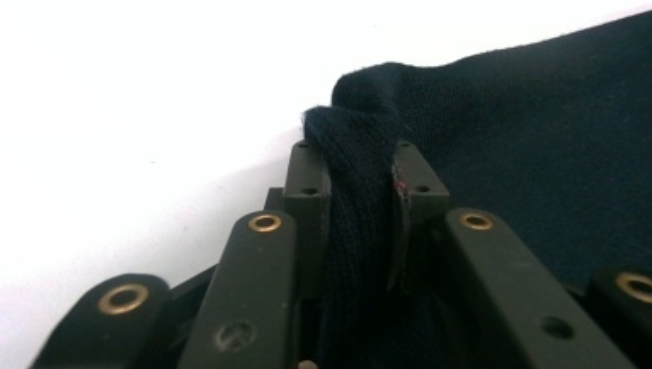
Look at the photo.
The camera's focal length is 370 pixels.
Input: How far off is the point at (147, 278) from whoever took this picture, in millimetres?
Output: 66 millimetres
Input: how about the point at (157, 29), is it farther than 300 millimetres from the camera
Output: no
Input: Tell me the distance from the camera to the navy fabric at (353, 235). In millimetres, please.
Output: 91 millimetres
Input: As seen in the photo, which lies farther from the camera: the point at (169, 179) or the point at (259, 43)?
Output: the point at (259, 43)
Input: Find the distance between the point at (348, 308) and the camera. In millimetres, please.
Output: 90 millimetres
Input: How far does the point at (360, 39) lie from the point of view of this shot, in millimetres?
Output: 184 millimetres
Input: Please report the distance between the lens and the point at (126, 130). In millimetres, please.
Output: 132 millimetres
